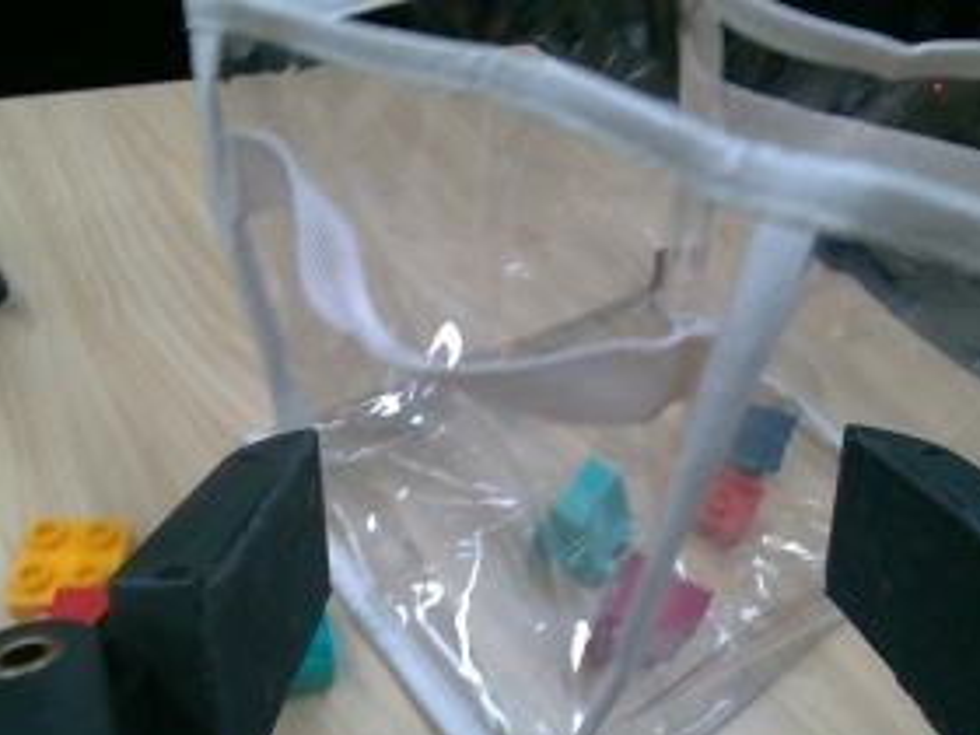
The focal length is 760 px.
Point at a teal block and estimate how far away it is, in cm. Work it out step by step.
Location: (582, 533)
Endpoints: (565, 569), (621, 484)
Size in the image = sqrt((621 - 565)**2 + (569 - 484)**2) = 102 px
Actual size ~ 3.9 cm
Depth = focal length * actual size / size in the image = 760 * 3.9 / 102 = 29.1 cm
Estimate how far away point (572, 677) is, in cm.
27.4
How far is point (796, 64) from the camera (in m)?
0.241
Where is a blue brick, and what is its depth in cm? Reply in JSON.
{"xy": [757, 446], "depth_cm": 34.3}
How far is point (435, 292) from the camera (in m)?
0.401
